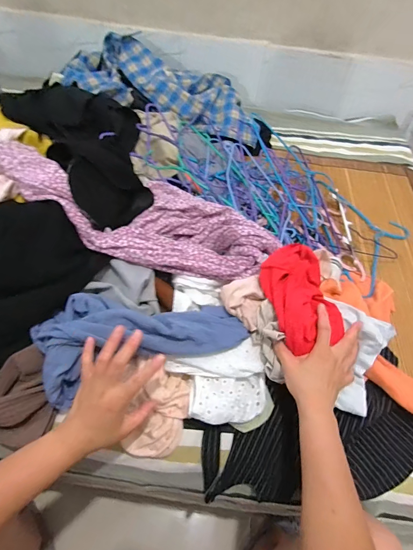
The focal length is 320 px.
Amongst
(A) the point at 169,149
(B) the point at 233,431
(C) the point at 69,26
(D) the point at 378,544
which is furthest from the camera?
(C) the point at 69,26

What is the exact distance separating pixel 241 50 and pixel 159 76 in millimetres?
386

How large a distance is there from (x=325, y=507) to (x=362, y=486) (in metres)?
0.182

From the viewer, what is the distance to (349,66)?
3.881ft

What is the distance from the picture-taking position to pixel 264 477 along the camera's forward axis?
0.494m

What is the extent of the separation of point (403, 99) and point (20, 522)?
1724 mm

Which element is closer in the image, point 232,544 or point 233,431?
point 233,431

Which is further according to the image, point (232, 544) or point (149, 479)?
point (232, 544)

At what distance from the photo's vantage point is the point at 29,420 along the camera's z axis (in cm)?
50.1

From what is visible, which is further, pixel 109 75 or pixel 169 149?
pixel 109 75

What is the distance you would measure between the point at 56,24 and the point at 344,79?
1.083 m

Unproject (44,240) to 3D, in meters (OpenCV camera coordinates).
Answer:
(-0.268, -0.057, 0.528)

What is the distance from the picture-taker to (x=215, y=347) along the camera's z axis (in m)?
0.497

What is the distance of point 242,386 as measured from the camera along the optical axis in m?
0.521

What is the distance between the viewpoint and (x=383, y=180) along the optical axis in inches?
40.26

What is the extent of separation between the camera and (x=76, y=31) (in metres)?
1.160

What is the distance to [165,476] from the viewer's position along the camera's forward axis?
51.6 cm

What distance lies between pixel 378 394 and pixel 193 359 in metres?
0.316

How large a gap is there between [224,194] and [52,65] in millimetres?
996

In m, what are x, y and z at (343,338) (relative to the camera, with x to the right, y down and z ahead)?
(0.215, 0.099, 0.497)

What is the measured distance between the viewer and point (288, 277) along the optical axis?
0.518 meters

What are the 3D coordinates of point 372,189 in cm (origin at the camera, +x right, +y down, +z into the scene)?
(51.8, -26.6, 99.1)

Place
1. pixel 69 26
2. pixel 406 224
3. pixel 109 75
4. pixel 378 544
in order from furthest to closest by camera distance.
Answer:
pixel 69 26, pixel 109 75, pixel 406 224, pixel 378 544
